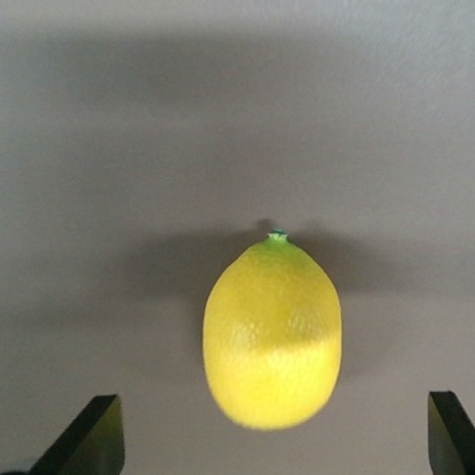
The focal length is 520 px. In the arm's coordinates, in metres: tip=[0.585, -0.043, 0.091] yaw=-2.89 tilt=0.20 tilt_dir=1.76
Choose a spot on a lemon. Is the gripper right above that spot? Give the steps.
Lemon: pixel (273, 329)
Going straight down, the gripper lands at: (282, 330)
Gap right in the picture ≈ -0.004 m
Gap up in the picture ≈ 0.000 m
Picture right, in the arm's axes = (cos(yaw), sin(yaw)) = (cos(-2.89), sin(-2.89)) = (-0.969, -0.249)
Picture up, in the arm's axes = (-sin(yaw), cos(yaw)) = (0.249, -0.969)
Move = gap right × picture right + gap up × picture up = -0.004 × (-0.969, -0.249) + 0.000 × (0.249, -0.969) = (0.004, 0.001) m
New position = tip + move = (0.585, -0.043) + (0.004, 0.001) = (0.589, -0.042) m
Distance to move = √(0.004² + 0.001²) = 0.004 m
Lined up (within 0.02 m)? 0.004 < 0.02, so yes
